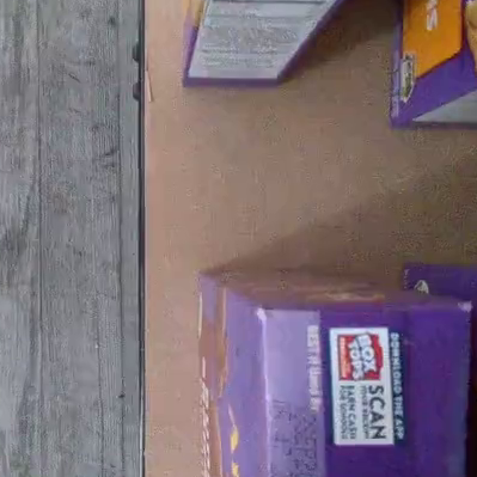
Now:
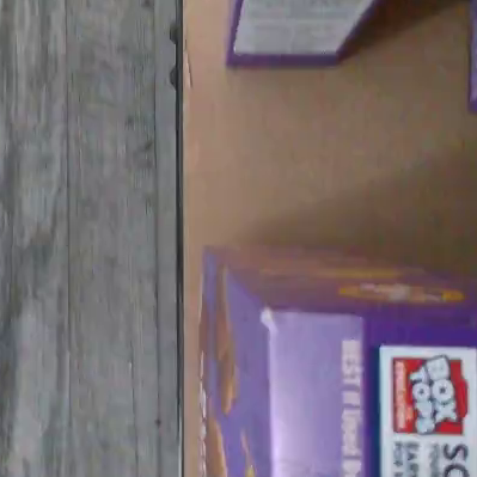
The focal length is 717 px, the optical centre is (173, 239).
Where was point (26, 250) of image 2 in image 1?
[2, 242]
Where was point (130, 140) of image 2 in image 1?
[97, 145]
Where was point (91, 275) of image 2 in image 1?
[60, 266]
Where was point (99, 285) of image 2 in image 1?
[68, 274]
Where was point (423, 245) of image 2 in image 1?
[349, 241]
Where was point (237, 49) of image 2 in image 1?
[191, 74]
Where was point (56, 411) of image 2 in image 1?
[29, 388]
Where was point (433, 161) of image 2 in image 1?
[357, 170]
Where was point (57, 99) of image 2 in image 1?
[30, 107]
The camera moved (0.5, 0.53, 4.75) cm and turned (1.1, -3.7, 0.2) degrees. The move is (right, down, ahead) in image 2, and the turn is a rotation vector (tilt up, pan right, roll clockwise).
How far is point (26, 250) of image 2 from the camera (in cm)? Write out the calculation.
Match in image 1: (2, 242)
Lens distortion: small
With the camera's turn undone = (2, 242) rotated by (-1.1, 3.7, -0.2) degrees = (50, 256)
Disparity in x = 50 - 26 = 24 px
Pixels from centre = 50 - 173 = -123 px
Depth = (focal length · move right - pixels from centre · move ahead) / disparity = (717 · 0.5 - (-123) · 4.75) / 24 = (358.5 - (-584.25)) / 24 = 942.75 / 24 = 39.3 cm
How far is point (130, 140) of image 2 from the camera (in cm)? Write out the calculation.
Match in image 1: (97, 145)
Lens distortion: small
With the camera's turn undone = (97, 145) rotated by (-1.1, 3.7, -0.2) degrees = (143, 160)
Disparity in y = 160 - 140 = 20 px
Pixels from centre = 160 - 239 = -79 px
Depth = (focal length · move down - pixels from centre · move ahead) / disparity = (717 · 0.53 - (-79) · 4.75) / 20 = (380.01 - (-375.25)) / 20 = 755.26 / 20 = 37.8 cm
